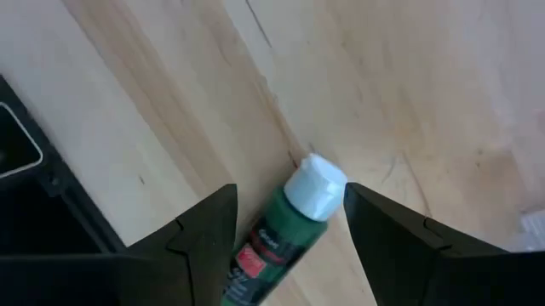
- Point [446, 99] from point [173, 22], distance? I need it in centimeters. Number only.
= 13.9
- Find the distance between the white cap at pixel [317, 184] and the camera. I need it in centimeters. Number only.
= 13.4
- Quick one: depth of the green paint bottle at pixel [285, 234]? I need it in centimeters. Number only.
= 13.7
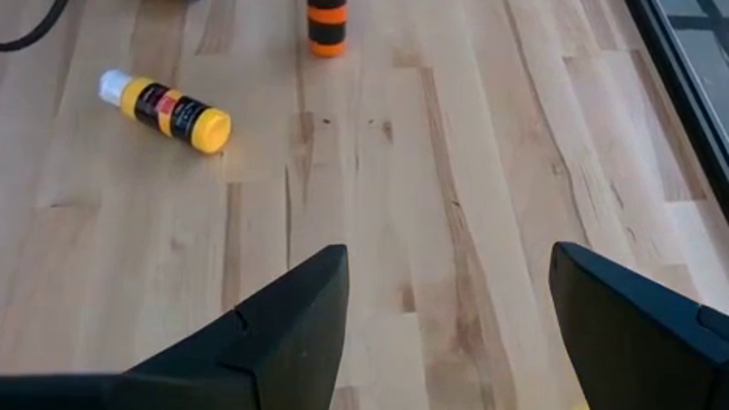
- Point [330, 389] from the orange tube at pixel [325, 5], distance? I need it in centimeters. Number only.
= 36.6
- Find the distance between the orange tube at pixel [325, 5] and the camera. I need it in centimeters. Number only.
= 40.4
- Quick one: depth of point [610, 237]? I need it in centimeters. Number only.
= 38.7
